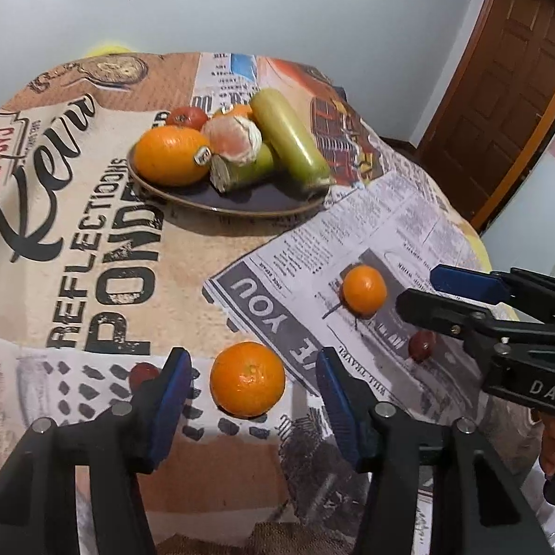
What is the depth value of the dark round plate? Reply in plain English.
Somewhere near 247 millimeters.

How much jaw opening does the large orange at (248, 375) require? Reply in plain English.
I'd estimate 36 millimeters.

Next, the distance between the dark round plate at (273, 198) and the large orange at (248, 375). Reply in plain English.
Close to 169 millimeters.

